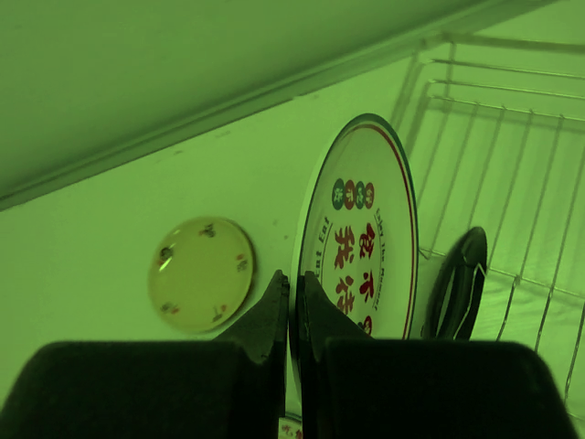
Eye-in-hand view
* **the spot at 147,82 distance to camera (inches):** 21
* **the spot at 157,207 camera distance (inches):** 21
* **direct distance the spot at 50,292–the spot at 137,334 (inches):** 7
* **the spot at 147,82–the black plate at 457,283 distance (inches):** 20
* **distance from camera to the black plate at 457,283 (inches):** 11
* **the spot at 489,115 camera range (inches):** 17
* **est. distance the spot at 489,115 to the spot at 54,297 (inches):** 26
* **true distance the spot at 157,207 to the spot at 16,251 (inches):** 11
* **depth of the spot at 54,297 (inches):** 22
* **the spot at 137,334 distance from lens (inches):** 19
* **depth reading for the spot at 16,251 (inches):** 24
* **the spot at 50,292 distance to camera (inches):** 22
